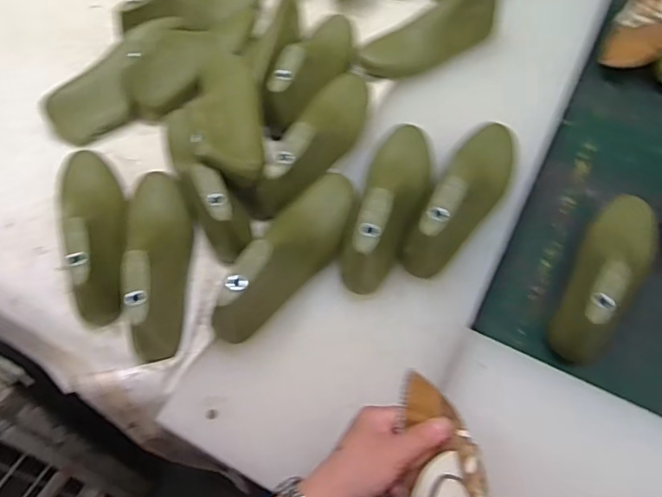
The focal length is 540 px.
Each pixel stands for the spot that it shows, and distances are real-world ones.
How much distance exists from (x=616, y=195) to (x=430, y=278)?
0.314 meters

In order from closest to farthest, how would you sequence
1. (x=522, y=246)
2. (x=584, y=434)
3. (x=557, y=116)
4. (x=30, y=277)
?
(x=584, y=434) < (x=30, y=277) < (x=522, y=246) < (x=557, y=116)

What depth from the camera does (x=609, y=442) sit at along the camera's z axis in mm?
559

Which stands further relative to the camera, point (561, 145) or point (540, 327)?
point (561, 145)

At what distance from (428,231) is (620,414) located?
259 mm

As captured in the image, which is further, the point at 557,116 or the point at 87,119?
the point at 557,116

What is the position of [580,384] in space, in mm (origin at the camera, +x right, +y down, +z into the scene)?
(253, 139, 574)

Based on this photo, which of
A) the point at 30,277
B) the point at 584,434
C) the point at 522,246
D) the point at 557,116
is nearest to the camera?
the point at 584,434

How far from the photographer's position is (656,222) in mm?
709

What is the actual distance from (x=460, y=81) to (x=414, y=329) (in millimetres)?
433

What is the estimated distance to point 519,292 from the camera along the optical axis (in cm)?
67.9

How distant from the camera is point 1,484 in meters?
0.650

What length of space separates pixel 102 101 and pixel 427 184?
45.6cm

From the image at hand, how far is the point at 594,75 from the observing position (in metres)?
0.893

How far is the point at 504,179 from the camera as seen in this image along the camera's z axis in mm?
693

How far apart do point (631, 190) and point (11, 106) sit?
90.6cm

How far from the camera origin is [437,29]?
0.822 metres

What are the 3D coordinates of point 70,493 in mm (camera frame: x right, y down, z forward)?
(-409, 386, 828)

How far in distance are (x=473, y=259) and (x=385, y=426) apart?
0.269m

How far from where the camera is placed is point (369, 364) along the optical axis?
1.953 ft

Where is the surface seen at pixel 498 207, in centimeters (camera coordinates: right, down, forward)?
(20.2, -5.0, 67.7)

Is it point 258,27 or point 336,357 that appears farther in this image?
point 258,27

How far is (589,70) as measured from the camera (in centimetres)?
89.1
